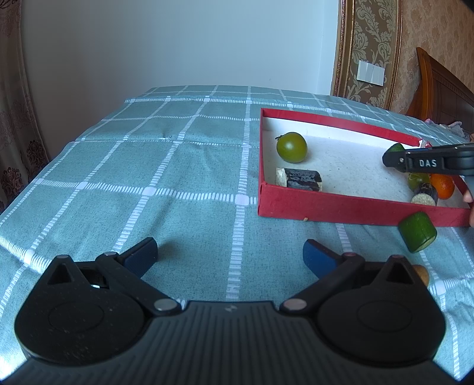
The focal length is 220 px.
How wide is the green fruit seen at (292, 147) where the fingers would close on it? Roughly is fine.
~3 cm

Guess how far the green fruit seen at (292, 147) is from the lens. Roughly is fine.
~23 cm

